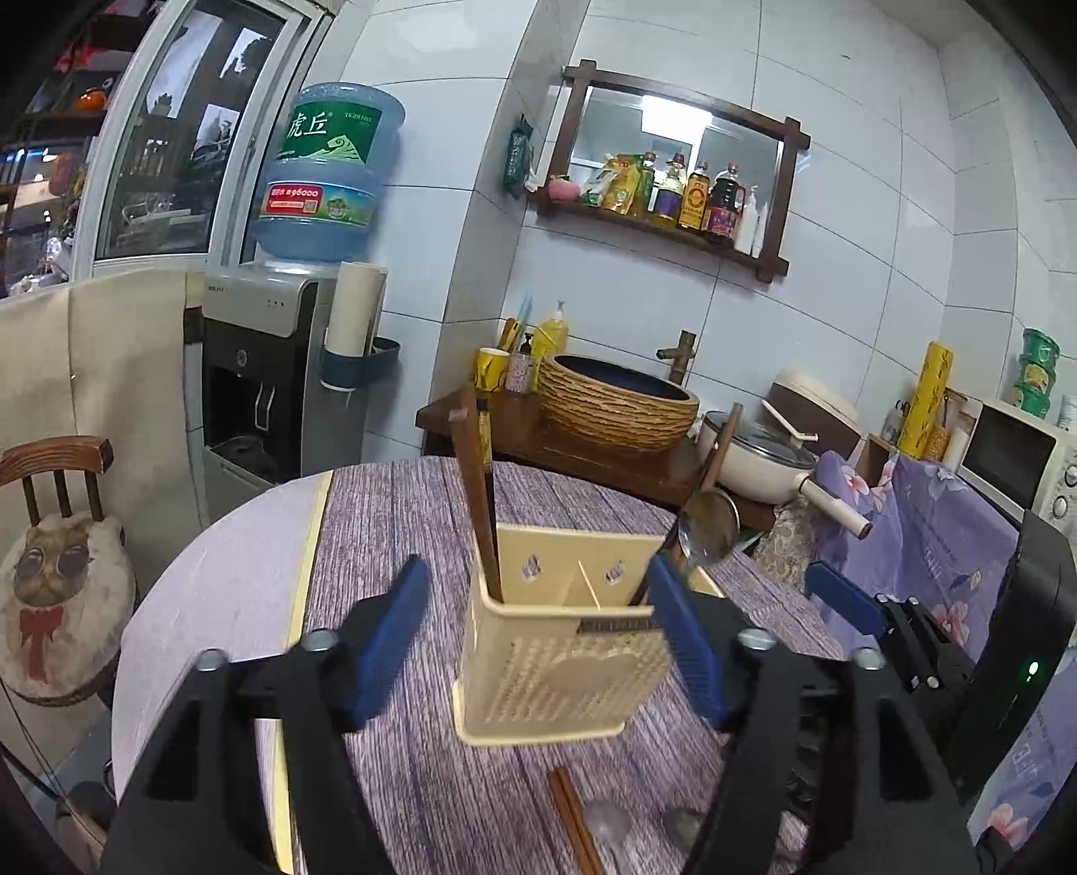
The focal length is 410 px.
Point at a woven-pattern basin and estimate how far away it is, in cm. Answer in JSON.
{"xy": [616, 404], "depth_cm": 78.9}
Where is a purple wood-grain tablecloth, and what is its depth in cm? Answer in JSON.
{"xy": [404, 526], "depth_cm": 45.9}
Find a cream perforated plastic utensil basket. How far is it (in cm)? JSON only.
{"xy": [559, 666], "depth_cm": 20.5}
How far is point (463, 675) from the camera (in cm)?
24.2
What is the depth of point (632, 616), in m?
0.197
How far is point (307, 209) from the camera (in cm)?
57.8
